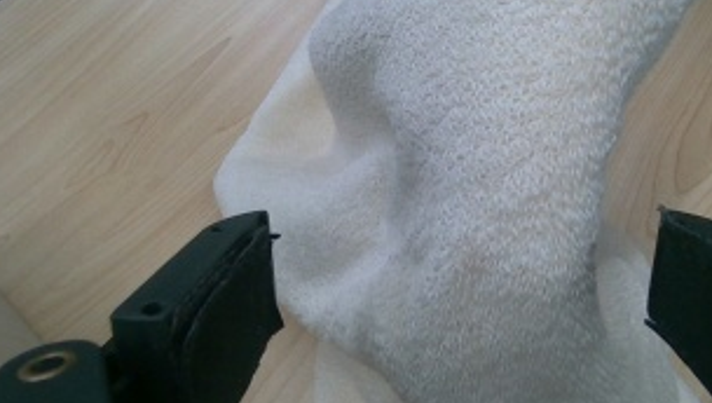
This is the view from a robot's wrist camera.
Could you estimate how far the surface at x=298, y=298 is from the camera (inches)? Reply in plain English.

From the lens, the surface at x=298, y=298 is about 8.1 inches away.

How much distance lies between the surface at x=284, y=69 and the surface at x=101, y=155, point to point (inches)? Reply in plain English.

The real-world distance between the surface at x=284, y=69 and the surface at x=101, y=155 is approximately 4.6 inches.

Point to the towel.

x=476, y=221

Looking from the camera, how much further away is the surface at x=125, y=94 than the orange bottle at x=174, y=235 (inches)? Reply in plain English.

I don't see any orange bottle in this image.

